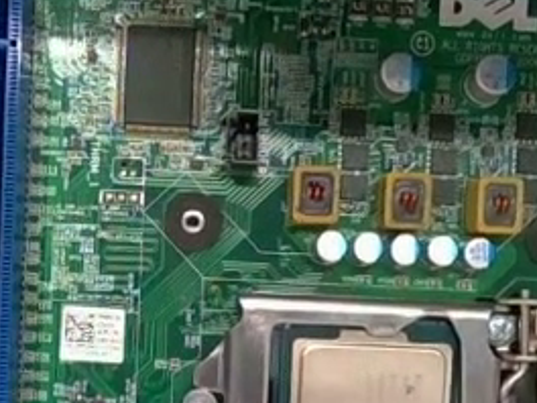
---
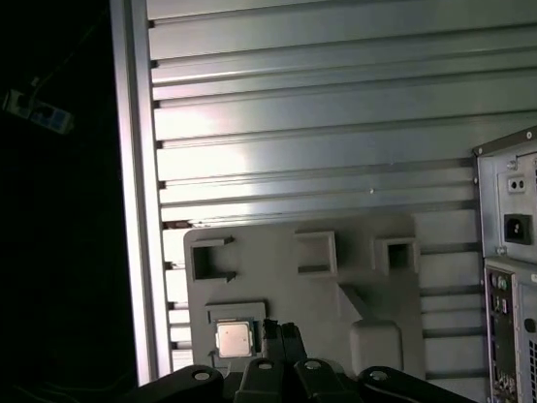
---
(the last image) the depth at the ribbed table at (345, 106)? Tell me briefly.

It's 36.7 cm away.

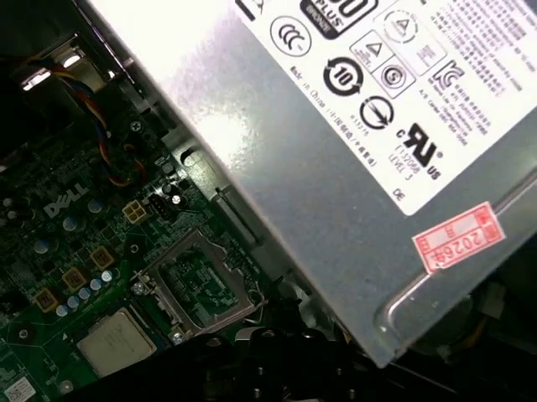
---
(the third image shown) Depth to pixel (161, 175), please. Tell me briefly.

It's about 19.3 cm away.

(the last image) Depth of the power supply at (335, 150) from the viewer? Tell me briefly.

Maybe 5.5 cm.

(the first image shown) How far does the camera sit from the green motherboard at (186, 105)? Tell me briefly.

Close to 16.6 cm.

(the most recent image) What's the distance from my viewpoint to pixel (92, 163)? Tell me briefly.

The camera is 18.7 cm from pixel (92, 163).

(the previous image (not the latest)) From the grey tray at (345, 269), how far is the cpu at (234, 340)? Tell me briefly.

Roughly 12.2 cm.

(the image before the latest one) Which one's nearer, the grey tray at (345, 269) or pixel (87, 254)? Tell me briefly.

The grey tray at (345, 269) is nearer the lens.

